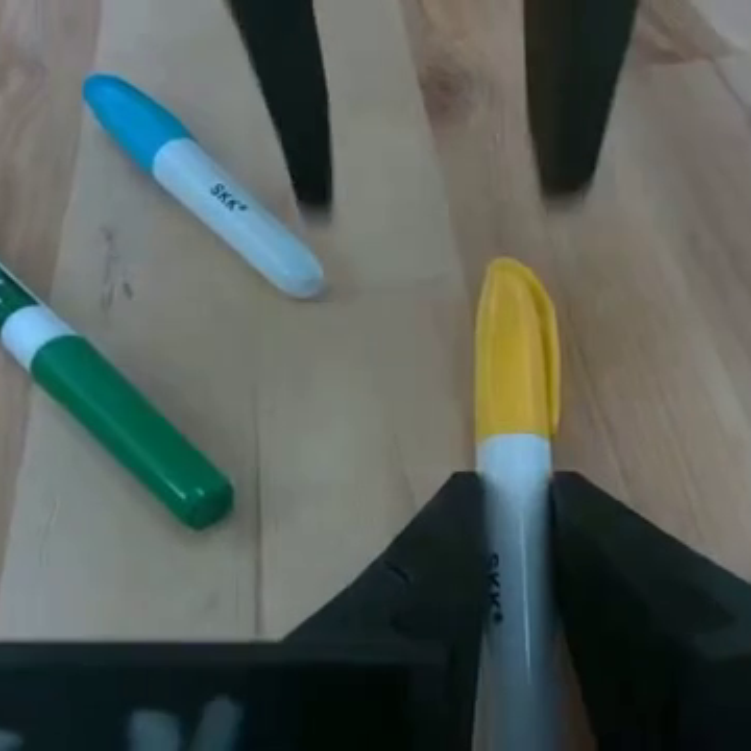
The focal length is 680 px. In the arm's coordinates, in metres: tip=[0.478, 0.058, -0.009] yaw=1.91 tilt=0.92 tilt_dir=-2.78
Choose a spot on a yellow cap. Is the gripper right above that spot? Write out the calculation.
Yellow cap: pixel (516, 343)
Going straight down, the gripper lands at: (517, 496)
Gap right in the image ≈ 0.000 m
Gap up in the image ≈ 0.025 m
Image right, in the arm's axes = (cos(yaw), sin(yaw)) = (cos(1.91), sin(1.91)) = (-0.333, 0.943)
Image up, in the arm's axes = (-sin(yaw), cos(yaw)) = (-0.943, -0.333)
Move = gap right × image right + gap up × image up = 0.000 × (-0.333, 0.943) + 0.025 × (-0.943, -0.333) = (-0.024, -0.008) m
Goal = tip + move = (0.478, 0.058) + (-0.024, -0.008) = (0.454, 0.050) m
Distance to move = √((-0.024)² + (-0.008)²) = 0.025 m
Lined up (within 0.02 m)? 0.025 ≥ 0.02, so no
